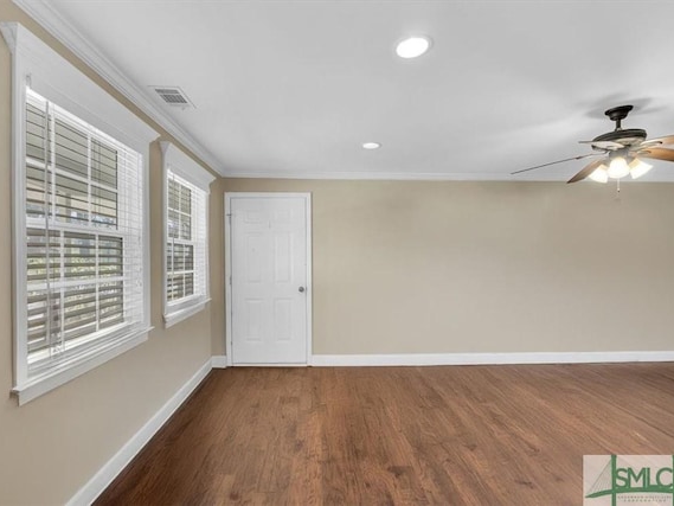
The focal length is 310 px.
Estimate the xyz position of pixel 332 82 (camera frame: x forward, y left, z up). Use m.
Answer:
(1.84, 0.03, 1.00)

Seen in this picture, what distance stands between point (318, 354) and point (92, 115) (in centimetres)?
317

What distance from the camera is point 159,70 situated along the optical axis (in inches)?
67.6

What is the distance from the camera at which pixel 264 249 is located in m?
3.82

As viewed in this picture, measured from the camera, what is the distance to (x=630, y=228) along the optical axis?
4.12m

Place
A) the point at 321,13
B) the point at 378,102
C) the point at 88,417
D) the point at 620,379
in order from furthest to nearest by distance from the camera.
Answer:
the point at 620,379 → the point at 378,102 → the point at 88,417 → the point at 321,13

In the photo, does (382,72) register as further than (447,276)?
No

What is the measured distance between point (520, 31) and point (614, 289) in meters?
4.05

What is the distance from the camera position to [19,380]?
1194 mm

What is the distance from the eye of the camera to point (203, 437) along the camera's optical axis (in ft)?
7.50

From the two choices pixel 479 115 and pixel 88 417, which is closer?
pixel 88 417

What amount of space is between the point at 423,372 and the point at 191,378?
8.33ft

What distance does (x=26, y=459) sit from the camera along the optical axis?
49.4 inches

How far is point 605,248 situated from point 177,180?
5.06 meters

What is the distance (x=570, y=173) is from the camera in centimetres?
394

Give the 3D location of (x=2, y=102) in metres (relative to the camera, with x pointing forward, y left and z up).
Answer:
(1.13, 1.26, 0.57)

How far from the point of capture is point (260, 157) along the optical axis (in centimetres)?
324

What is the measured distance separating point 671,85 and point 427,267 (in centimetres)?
249

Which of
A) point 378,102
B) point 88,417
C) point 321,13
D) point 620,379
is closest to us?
point 321,13

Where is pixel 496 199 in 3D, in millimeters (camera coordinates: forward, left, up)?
(4008, -2002, 669)

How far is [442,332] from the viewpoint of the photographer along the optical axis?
13.0 ft

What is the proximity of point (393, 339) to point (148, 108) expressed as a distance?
340 centimetres

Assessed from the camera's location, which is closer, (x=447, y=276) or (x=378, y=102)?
(x=378, y=102)
